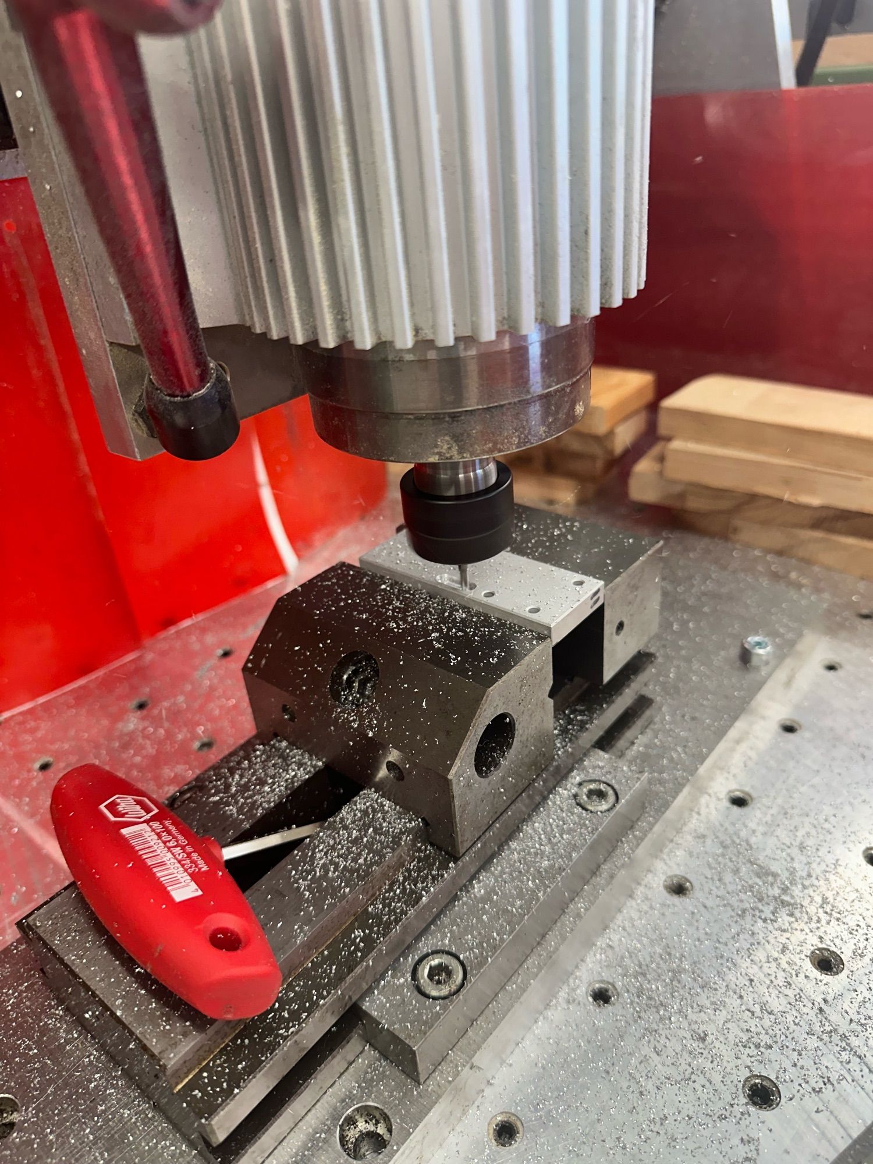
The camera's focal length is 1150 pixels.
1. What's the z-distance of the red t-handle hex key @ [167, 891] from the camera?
0.344 m
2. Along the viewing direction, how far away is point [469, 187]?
0.305 m
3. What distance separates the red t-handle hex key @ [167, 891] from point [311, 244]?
0.193 m
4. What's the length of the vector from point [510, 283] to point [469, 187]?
0.028 m
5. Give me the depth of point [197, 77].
0.313 m
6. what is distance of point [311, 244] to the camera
0.315 m
